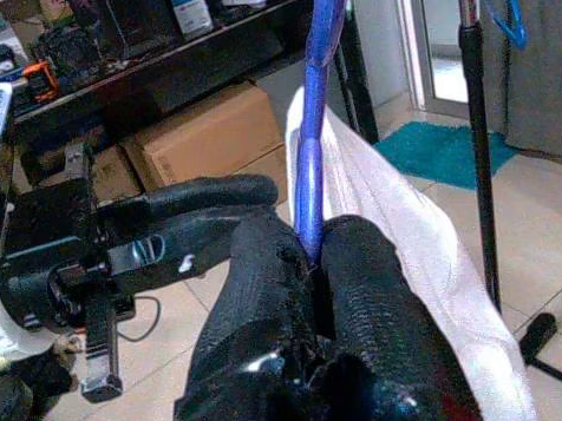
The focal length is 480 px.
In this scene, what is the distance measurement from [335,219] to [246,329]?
1.47 inches

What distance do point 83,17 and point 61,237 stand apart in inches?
50.55

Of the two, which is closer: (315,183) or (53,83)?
(315,183)

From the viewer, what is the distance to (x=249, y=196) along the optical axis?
20.8cm

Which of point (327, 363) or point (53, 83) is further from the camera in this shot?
point (53, 83)

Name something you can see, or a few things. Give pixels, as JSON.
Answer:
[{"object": "blue hanger", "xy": [321, 46]}]

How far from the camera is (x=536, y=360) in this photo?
935mm

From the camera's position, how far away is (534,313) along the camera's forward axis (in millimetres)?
1004

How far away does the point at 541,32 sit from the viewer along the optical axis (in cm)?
114.7

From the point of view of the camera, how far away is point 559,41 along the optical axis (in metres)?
1.140

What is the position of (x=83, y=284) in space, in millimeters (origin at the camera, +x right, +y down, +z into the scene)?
(-78, 29, 185)

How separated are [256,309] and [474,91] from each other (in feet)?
2.380

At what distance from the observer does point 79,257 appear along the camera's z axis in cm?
17.2

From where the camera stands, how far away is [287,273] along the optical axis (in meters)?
0.074

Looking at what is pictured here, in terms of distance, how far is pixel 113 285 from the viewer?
0.188 m

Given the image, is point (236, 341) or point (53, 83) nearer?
point (236, 341)

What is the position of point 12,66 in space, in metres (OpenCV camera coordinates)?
(-0.758, -0.405, 1.284)

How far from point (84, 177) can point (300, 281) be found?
151 mm
